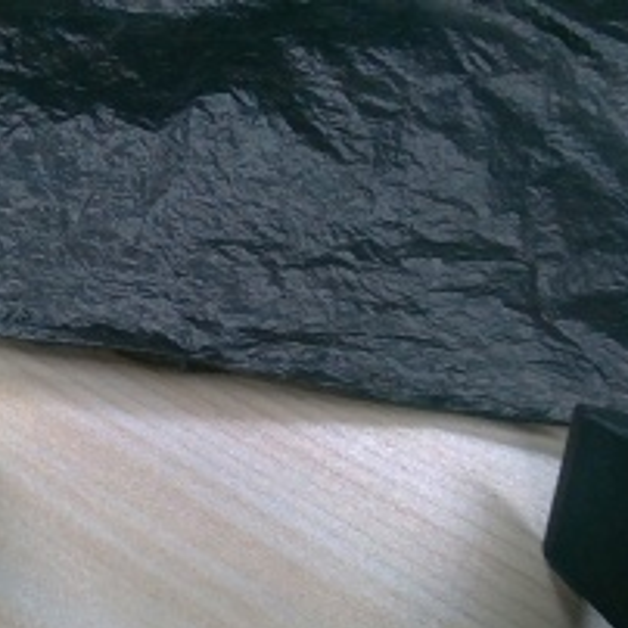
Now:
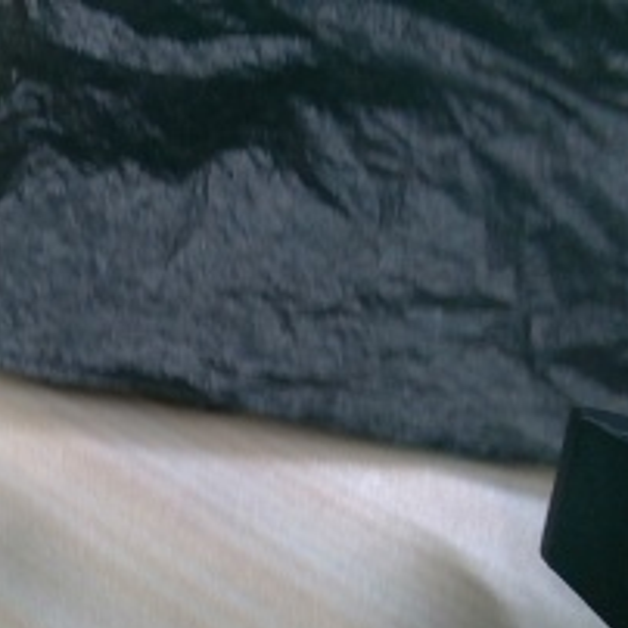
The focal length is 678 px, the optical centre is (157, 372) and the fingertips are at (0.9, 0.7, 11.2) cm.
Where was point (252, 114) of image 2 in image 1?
[236, 53]
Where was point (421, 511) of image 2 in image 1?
[420, 473]
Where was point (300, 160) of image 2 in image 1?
[287, 101]
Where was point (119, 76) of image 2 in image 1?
[93, 15]
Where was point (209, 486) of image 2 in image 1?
[192, 450]
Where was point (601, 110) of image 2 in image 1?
[612, 42]
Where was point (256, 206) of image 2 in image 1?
[240, 151]
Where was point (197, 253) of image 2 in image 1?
[177, 202]
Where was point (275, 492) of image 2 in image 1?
[262, 456]
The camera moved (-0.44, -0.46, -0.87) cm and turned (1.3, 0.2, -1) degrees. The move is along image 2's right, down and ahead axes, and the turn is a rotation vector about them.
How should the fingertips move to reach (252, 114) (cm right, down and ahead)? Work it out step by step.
Match in image 1: (236, 53)
Lens distortion: small
Without the rotation = (236, 53) rotated by (-1.3, -0.2, 1) degrees = (238, 73)
Disparity in y = 73 - 114 = -41 px
Pixels from centre = 73 - 372 = -299 px
Depth = (focal length × move down - pixels from centre × move ahead) / disparity = (678 × (-0.46) - (-299) × (-0.87)) / (-41) = (-311.88 - 260.13) / (-41) = -572.01 / (-41) = 14.0 cm
Right of the camera = (x - centre x) × depth / focal length = (252 - 157) × 14.0 / 678 = 2.0 cm
Down from the camera = (y - centre y) × depth / focal length = (114 - 372) × 14.0 / 678 = -5.3 cm
From the fingertips = (right, down, depth) - fingertips = (2.0, -5.3, 14.0) - (0.9, 0.7, 11.2) = (1.1, -6.0, 2.8) cm
Between the fingers? no
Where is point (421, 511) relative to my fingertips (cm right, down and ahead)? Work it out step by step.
Match in image 1: (420, 473)
Lens distortion: small
Without the rotation = (420, 473) rotated by (-1.3, -0.2, 1) degrees = (416, 493)
Disparity in y = 493 - 511 = -18 px
Pixels from centre = 493 - 372 = 121 px
Depth = (focal length × move down - pixels from centre × move ahead) / disparity = (678 × (-0.46) - 121 × (-0.87)) / (-18) = (-311.88 - (-105.27)) / (-18) = -206.61 / (-18) = 11.5 cm
Right of the camera = (x - centre x) × depth / focal length = (421 - 157) × 11.5 / 678 = 4.5 cm
Down from the camera = (y - centre y) × depth / focal length = (511 - 372) × 11.5 / 678 = 2.4 cm
From the fingertips = (right, down, depth) - fingertips = (4.5, 2.4, 11.5) - (0.9, 0.7, 11.2) = (3.6, 1.7, 0.3) cm
Between the fingers? maybe
